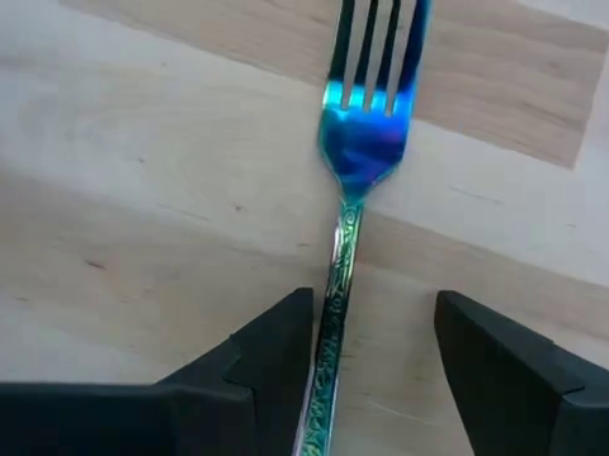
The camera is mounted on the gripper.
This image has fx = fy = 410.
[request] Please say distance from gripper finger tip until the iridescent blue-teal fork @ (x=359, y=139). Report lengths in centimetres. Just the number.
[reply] 4.5
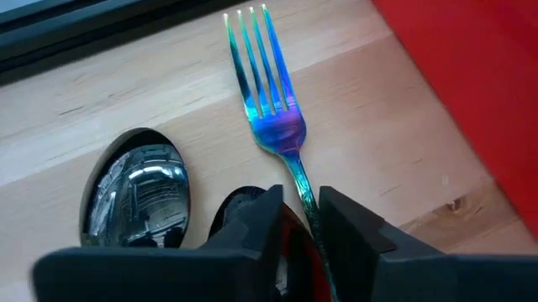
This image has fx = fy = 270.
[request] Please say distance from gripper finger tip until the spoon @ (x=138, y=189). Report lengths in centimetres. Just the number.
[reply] 6.2
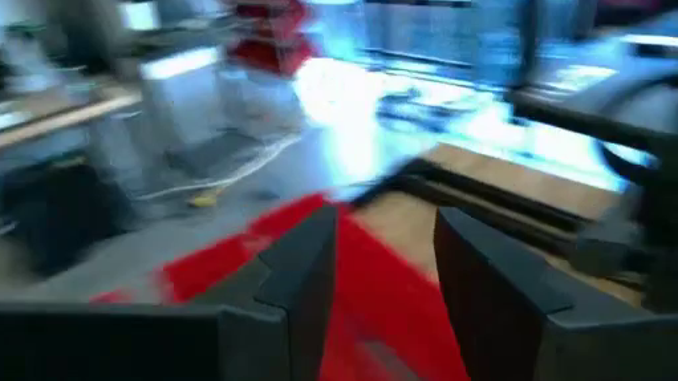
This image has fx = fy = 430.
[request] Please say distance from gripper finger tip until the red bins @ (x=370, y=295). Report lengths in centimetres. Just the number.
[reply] 38.5
